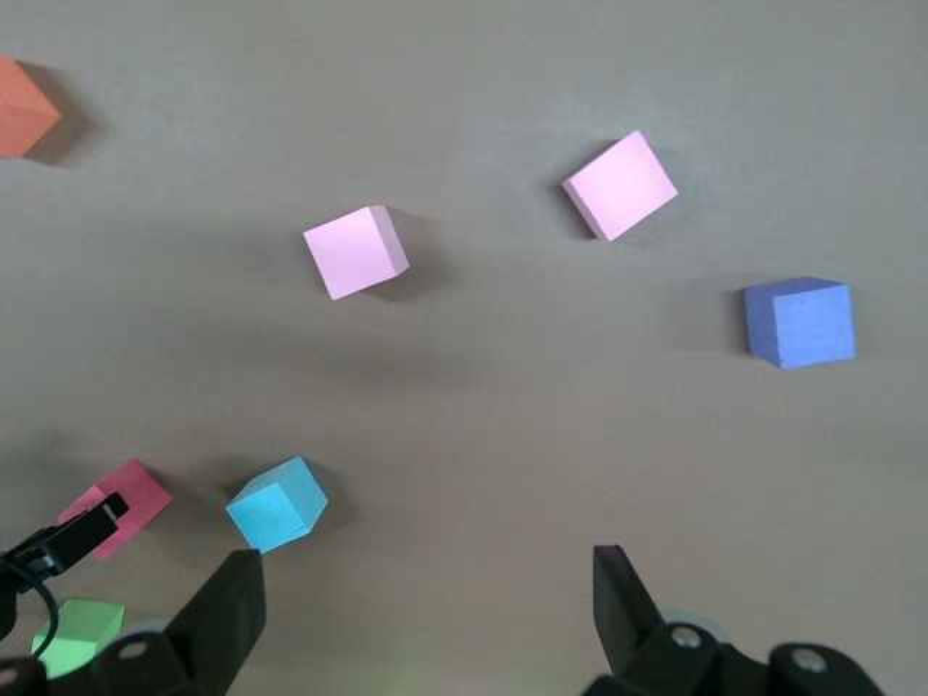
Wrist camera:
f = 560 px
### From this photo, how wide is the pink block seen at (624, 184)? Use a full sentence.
A grasp on the pink block seen at (624, 184) requires a jaw opening of about 7 cm.

